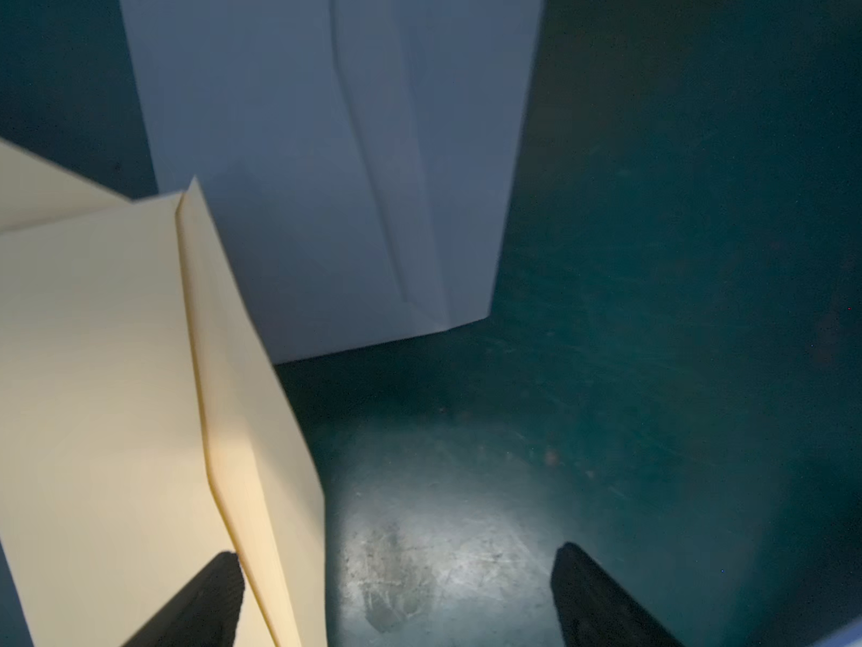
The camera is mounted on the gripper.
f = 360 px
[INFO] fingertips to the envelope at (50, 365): 16.0 cm
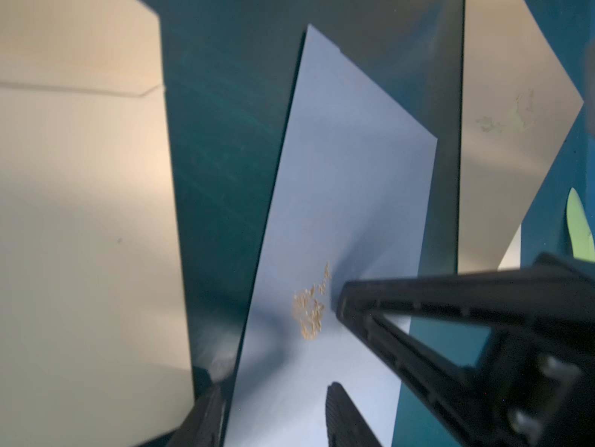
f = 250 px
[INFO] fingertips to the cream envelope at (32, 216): 9.1 cm
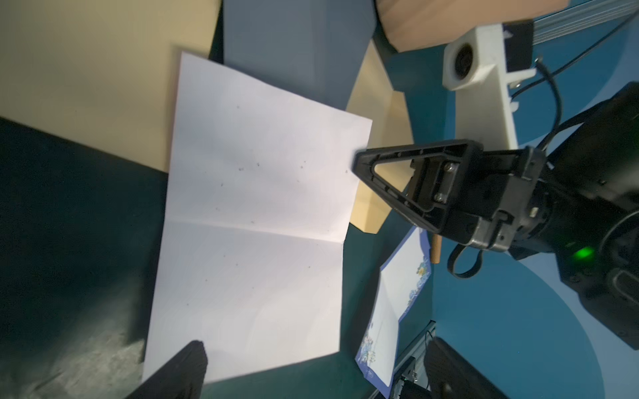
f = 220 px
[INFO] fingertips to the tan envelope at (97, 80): 14.9 cm
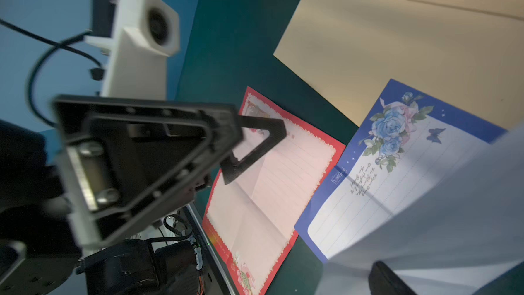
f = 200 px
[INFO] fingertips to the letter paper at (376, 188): 11.5 cm
